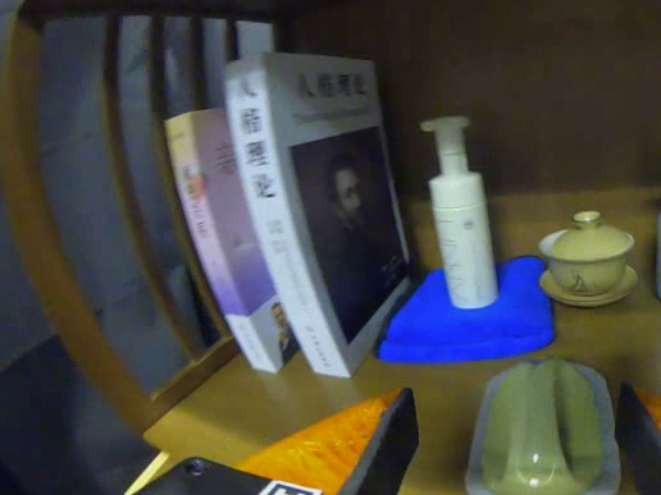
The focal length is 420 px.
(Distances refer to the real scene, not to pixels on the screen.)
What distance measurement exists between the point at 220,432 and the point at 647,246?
1.419ft

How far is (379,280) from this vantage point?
372mm

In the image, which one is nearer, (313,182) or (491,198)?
(313,182)

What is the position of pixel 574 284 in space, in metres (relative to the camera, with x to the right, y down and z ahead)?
(0.194, 0.037, 0.296)

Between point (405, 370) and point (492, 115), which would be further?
point (492, 115)

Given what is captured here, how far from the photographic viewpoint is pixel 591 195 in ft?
1.12

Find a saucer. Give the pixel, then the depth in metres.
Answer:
(588,301), 0.291 metres

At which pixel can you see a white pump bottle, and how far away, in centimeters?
[460, 220], 31.6 centimeters

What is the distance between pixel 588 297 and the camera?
29.4cm

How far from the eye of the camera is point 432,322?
0.32 metres

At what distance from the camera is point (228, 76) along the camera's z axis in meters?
0.26

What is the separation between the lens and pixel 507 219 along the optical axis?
0.40 meters

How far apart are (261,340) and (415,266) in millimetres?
199

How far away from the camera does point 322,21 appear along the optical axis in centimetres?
42.5

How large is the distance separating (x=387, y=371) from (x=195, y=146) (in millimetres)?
235

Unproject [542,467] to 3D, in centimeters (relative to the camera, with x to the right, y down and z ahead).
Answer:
(7.7, 11.1, 14.0)

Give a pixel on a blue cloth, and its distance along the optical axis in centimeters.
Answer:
[466,324], 30.1 centimeters

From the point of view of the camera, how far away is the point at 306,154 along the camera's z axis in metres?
0.29

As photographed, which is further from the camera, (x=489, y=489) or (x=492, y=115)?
(x=492, y=115)

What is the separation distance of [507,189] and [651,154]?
0.15 m
